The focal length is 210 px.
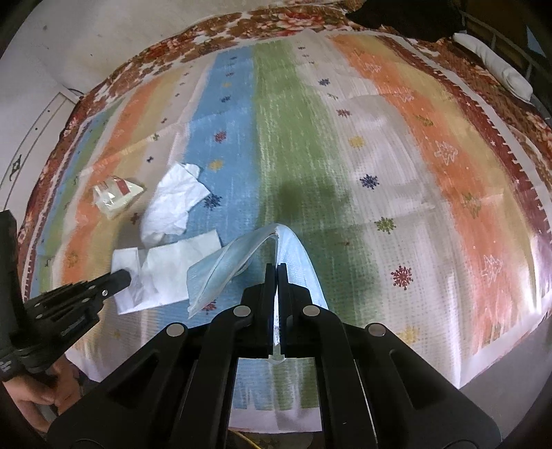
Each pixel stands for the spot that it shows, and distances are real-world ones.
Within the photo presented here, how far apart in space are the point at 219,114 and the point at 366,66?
33.1 centimetres

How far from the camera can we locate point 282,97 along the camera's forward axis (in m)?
0.322

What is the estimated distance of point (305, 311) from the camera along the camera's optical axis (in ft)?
0.256

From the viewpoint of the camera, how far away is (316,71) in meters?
0.352

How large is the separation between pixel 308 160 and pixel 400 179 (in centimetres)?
11.7

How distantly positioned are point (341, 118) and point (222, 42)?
642mm

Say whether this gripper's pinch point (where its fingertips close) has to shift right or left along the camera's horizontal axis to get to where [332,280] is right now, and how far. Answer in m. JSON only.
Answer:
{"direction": "right", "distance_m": 0.054}

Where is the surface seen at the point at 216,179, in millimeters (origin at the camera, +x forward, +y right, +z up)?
(267, -75, 51)

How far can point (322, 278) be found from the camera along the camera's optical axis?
190 millimetres

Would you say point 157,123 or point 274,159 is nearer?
point 274,159

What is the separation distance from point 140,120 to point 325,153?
18.27 inches

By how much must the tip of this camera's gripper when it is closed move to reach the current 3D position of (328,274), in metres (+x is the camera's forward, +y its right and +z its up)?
(0.061, 0.050, -0.016)

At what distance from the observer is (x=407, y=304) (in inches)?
6.24

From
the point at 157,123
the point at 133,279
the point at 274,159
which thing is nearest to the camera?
the point at 133,279

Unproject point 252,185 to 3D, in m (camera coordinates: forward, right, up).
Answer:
(0.254, -0.026, 0.040)

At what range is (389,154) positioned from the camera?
0.236 metres

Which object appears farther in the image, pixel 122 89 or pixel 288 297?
pixel 122 89

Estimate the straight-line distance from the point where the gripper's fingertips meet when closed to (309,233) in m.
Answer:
0.093

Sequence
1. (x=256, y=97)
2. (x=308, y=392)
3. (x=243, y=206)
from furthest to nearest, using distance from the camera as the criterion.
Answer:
(x=256, y=97) > (x=243, y=206) > (x=308, y=392)

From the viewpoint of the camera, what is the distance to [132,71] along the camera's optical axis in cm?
64.5

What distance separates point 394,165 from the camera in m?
0.228

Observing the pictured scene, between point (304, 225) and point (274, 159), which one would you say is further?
point (274, 159)

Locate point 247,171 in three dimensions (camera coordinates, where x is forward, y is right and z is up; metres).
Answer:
(0.265, -0.034, 0.061)

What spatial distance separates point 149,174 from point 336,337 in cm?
35.6

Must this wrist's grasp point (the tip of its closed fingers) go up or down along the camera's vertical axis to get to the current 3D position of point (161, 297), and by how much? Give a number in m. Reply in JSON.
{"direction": "down", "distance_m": 0.047}

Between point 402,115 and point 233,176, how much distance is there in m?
0.275

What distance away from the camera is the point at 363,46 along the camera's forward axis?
1.309 ft
